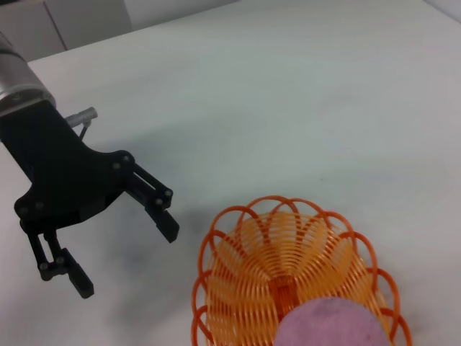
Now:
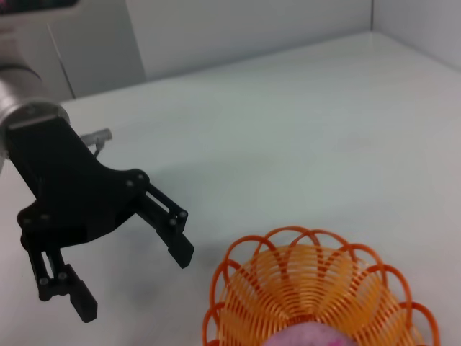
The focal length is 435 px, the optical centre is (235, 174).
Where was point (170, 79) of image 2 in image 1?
[156, 26]
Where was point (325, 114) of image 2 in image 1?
[312, 65]
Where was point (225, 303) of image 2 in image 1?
[212, 270]
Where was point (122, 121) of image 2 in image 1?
[110, 76]
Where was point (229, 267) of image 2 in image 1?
[215, 236]
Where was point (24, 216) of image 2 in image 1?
[21, 205]
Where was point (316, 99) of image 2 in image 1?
[304, 48]
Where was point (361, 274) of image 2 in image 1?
[335, 239]
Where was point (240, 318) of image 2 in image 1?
[227, 282]
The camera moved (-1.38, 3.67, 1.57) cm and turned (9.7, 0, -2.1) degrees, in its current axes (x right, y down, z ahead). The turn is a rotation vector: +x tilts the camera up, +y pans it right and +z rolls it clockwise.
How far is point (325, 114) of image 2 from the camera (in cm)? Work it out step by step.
In image 1: (312, 65)
Lens distortion: small
With the camera's turn undone = (312, 65) rotated by (-9.7, 0, 2.1) degrees = (312, 144)
Disparity in y = 144 − 114 = 30 px
Pixels from centre = 144 − 174 = -30 px
Depth = (focal length × move down − pixels from centre × move ahead) / disparity = (435 × 3.67 − (-30) × 1.57) / 30 = (1596.45 − (-47.1)) / 30 = 1643.55 / 30 = 54.8 cm
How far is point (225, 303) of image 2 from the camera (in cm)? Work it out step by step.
In image 1: (212, 270)
Lens distortion: small
With the camera's turn undone = (212, 270) rotated by (-9.7, 0, 2.1) degrees = (206, 350)
Disparity in y = 350 − 303 = 47 px
Pixels from centre = 350 − 174 = 176 px
Depth = (focal length × move down − pixels from centre × move ahead) / disparity = (435 × 3.67 − 176 × 1.57) / 47 = (1596.45 − 276.32) / 47 = 1320.13 / 47 = 28.1 cm
